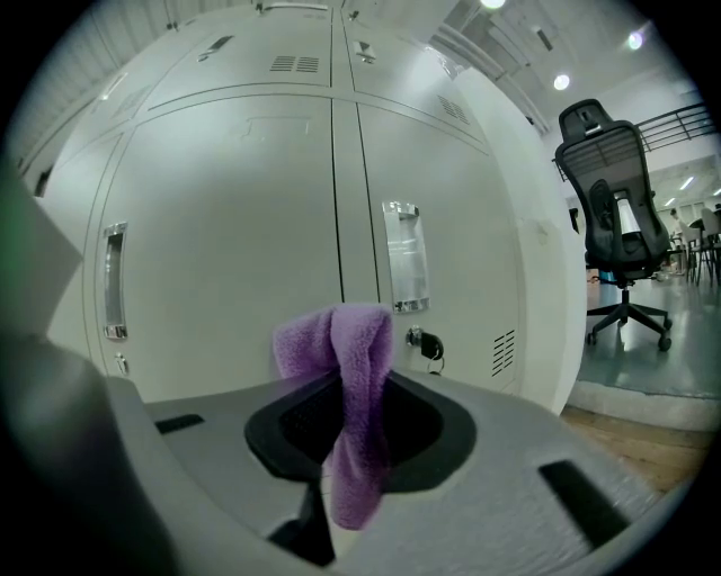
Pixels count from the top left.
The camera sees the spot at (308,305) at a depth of 12.6 centimetres.
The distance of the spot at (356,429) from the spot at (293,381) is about 5.6 centimetres.
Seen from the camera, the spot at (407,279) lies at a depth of 15.5 centimetres.
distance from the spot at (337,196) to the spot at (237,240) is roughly 9.0 centimetres
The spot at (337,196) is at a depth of 13.8 centimetres.
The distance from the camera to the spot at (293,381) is 8.0 centimetres.
